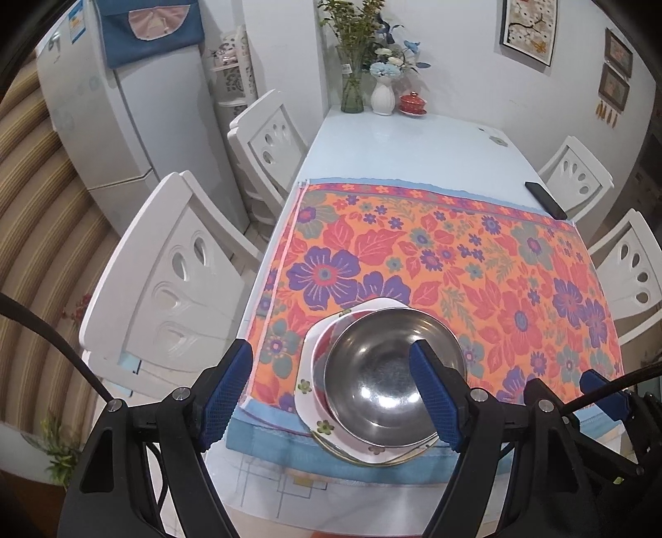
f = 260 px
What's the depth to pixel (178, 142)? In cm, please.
78.5 cm.

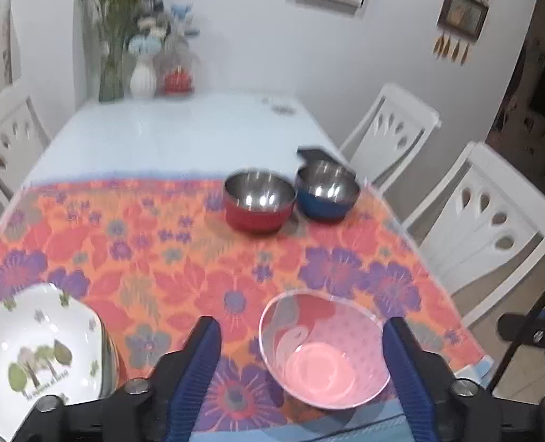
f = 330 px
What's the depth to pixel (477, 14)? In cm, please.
102.8 cm.

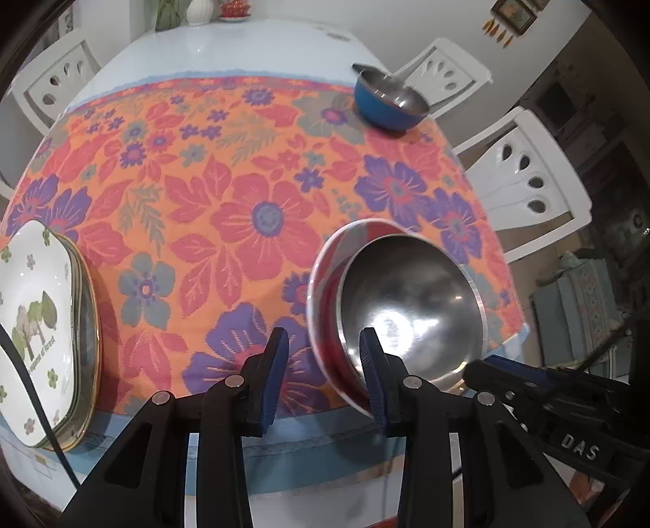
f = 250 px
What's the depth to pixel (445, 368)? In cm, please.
15.1 cm.

